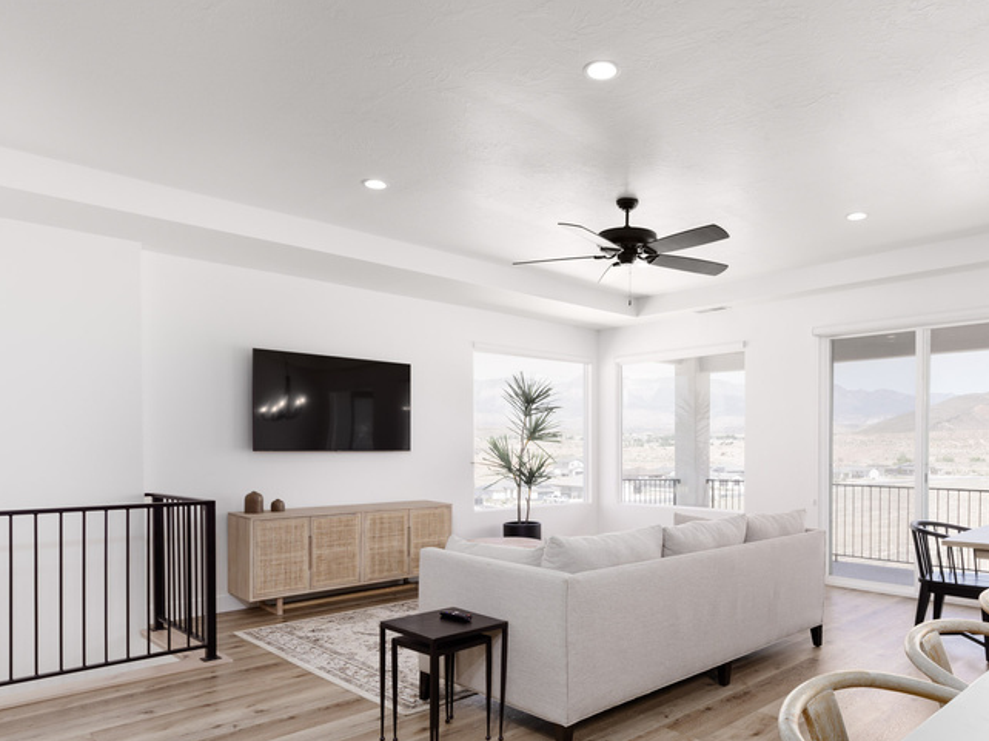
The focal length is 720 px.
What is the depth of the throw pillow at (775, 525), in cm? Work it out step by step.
Edges: (746, 528), (805, 523)
Actual size ~ 34.9 cm
Size in pixels = sqrt((805 - 746)**2 + (528 - 523)**2) = 59 px
Depth = focal length * actual size / size in pixels = 720 * 34.9 / 59 = 425.9 cm
